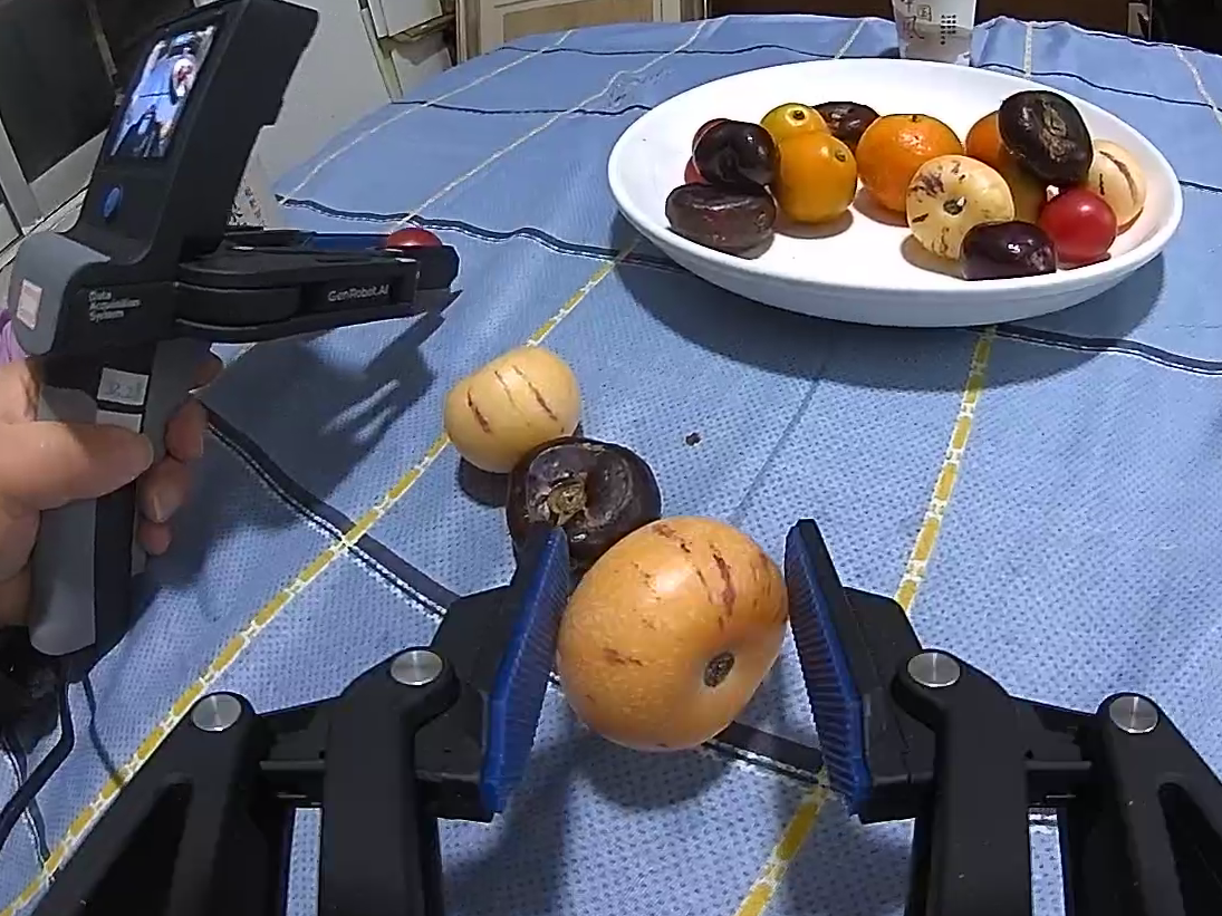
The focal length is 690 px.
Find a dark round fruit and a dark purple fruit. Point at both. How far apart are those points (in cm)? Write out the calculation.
Dark round fruit: pixel (1042, 126), depth ≈ 22.4 cm
Dark purple fruit: pixel (732, 221), depth ≈ 25.4 cm
Gap in the image plane ≈ 12.4 cm
Depth gap = 25.4 - 22.4 = 3.0 cm
Total distance = √(gap in the image plane² + depth gap²) = √(12.4² + 3.0²) = 12.8 cm
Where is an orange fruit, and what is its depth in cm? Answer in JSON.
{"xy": [900, 141], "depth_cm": 26.0}
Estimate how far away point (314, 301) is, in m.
0.179
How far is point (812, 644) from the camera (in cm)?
9.5
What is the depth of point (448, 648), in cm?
8.4
